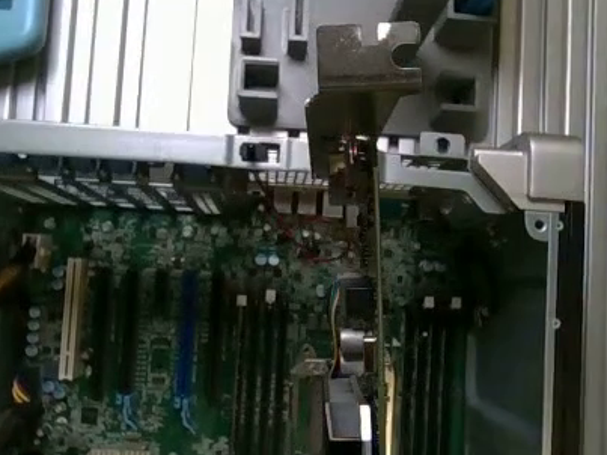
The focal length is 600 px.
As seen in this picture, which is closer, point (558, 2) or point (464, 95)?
point (464, 95)

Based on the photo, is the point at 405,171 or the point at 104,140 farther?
the point at 405,171

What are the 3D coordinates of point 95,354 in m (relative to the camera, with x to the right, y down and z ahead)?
(-0.150, 0.092, 0.423)

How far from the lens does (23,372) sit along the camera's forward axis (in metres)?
0.405

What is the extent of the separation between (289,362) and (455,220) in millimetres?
157

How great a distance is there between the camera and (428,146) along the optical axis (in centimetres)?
31.7

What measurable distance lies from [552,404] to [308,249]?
0.678 feet

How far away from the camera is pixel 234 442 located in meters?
0.420

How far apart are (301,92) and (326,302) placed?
0.539ft

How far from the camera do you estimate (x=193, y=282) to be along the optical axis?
1.417ft

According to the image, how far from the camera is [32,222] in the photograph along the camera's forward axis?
0.433m

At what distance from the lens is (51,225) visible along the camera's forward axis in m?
0.433

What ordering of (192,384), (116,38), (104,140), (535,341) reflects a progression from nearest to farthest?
1. (104,140)
2. (535,341)
3. (192,384)
4. (116,38)

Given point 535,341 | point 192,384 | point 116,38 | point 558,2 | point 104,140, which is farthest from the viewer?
point 558,2

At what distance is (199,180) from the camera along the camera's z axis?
1.088ft

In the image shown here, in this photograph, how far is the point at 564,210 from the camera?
30.3 cm

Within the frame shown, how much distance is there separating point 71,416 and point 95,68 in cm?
26.2

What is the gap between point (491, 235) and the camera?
391 mm

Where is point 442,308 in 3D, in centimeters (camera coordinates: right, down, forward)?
(10.3, 6.0, 43.6)

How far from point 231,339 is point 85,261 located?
119 mm

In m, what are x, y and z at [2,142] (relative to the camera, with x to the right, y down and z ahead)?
(-0.146, -0.041, 0.289)

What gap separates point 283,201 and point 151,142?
0.495 feet

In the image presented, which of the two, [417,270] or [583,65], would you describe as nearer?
[417,270]
